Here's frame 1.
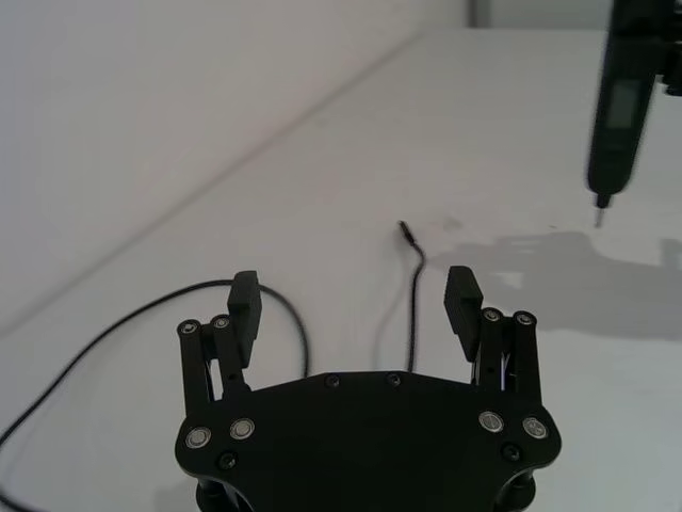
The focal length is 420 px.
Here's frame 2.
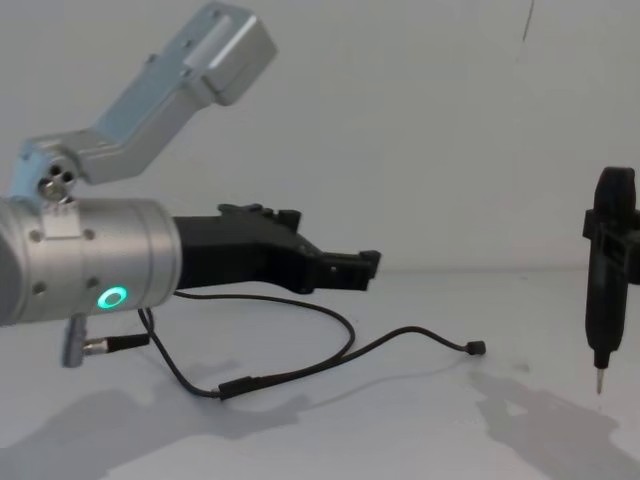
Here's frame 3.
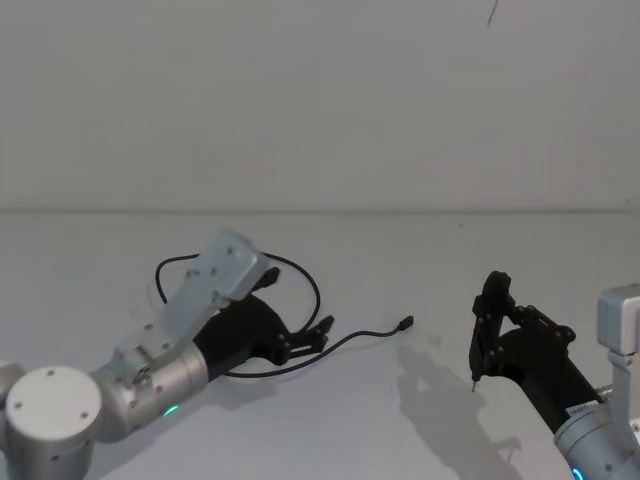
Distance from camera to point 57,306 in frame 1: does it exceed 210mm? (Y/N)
Y
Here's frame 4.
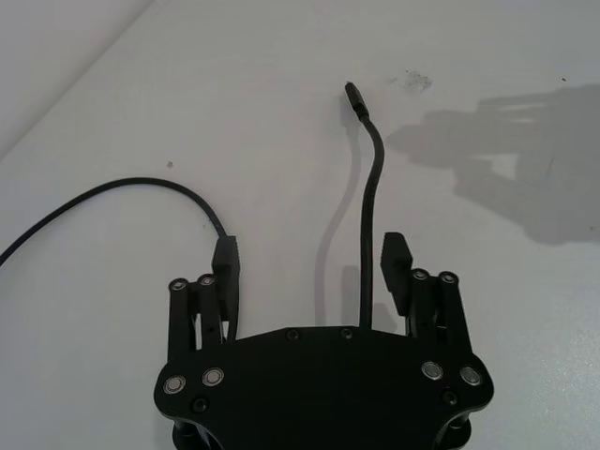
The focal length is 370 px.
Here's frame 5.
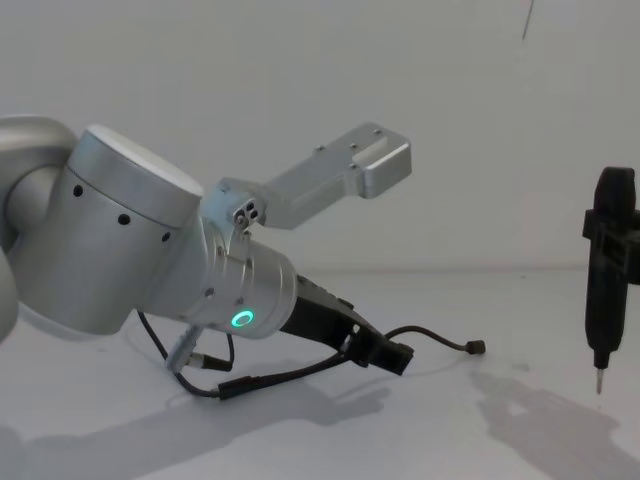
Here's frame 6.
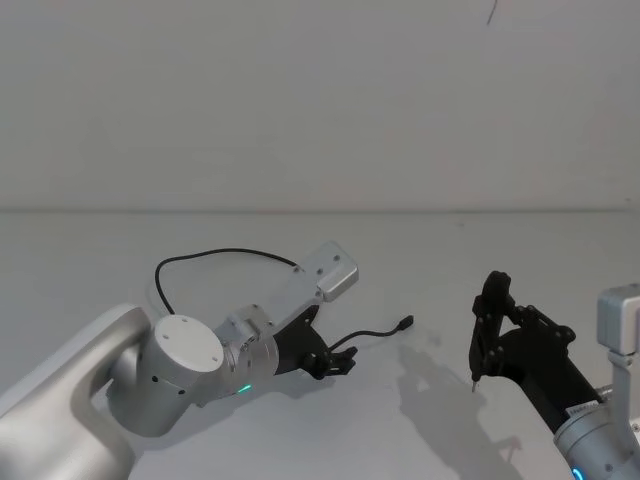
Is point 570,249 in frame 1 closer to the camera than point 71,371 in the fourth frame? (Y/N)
N
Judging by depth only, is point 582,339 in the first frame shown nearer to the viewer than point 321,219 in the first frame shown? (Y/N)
Y
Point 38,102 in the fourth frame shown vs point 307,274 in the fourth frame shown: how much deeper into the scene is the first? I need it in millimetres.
101mm
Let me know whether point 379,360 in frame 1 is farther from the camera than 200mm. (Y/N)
Y
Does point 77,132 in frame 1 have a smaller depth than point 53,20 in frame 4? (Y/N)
N
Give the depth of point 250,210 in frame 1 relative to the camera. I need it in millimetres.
513mm
